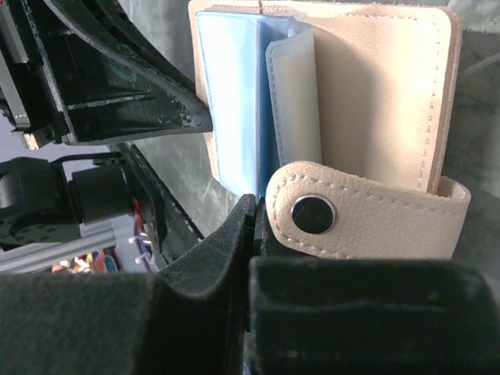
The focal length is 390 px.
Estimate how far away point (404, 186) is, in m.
0.114
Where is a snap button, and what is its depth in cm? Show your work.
Location: (312, 212)
Edges: (292, 214), (335, 214)
Size in pixels = 335 - 292 = 43 px
Physical size ≈ 1.1 cm
Distance = focal length × physical size / size in pixels = 390 × 1.1 / 43 = 10.0 cm
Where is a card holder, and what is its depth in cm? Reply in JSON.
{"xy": [388, 46], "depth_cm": 10.7}
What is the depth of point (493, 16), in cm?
9.0
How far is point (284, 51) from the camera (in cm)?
12.6
